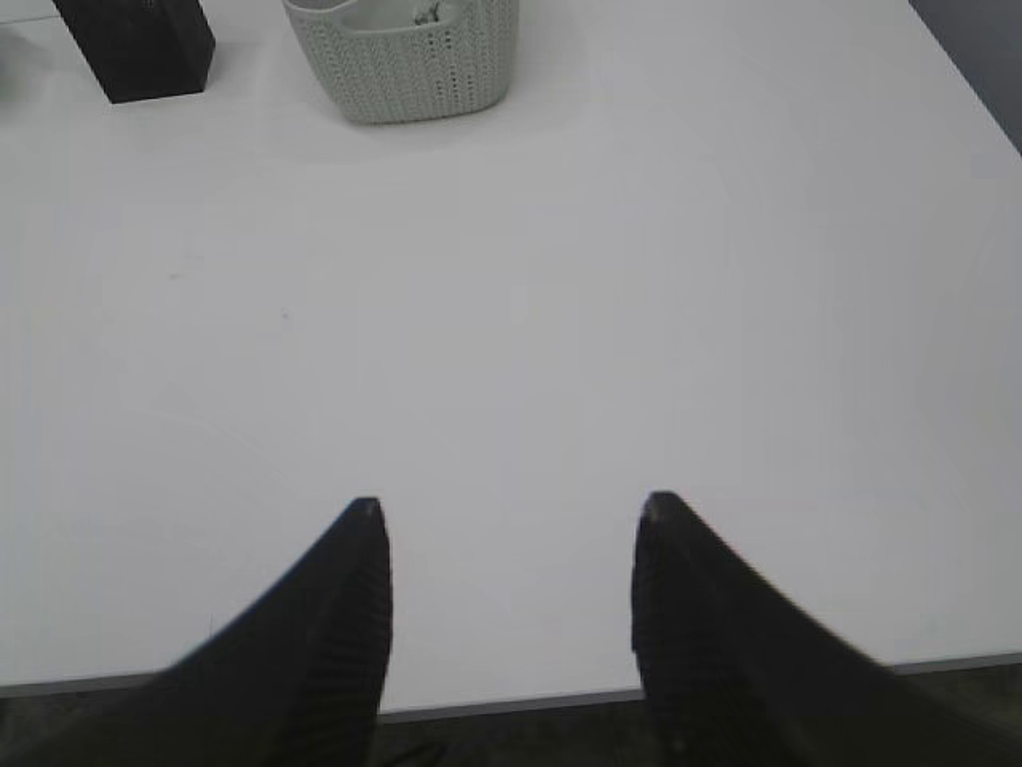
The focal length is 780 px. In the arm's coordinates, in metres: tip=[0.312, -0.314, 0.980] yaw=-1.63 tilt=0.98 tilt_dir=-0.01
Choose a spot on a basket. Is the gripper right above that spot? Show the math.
Basket: at (395, 59)
Going straight down, the gripper lands at: (549, 713)
Offset right in the picture ≈ -0.080 m
Offset up in the picture ≈ 0.379 m
Picture right, in the arm's axes = (cos(yaw), sin(yaw)) = (cos(-1.63), sin(-1.63)) = (-0.059, -0.998)
Picture up, in the arm's axes = (-sin(yaw), cos(yaw)) = (0.998, -0.059)
Move = offset right × picture right + offset up × picture up = -0.080 × (-0.059, -0.998) + 0.379 × (0.998, -0.059) = (0.383, 0.057) m
Goal = tip + move = (0.312, -0.314) + (0.383, 0.057) = (0.695, -0.257) m
Length of the move = √(0.383² + 0.057²) = 0.387 m
Lined up (within 0.02 m)? 0.387 ≥ 0.02, so no
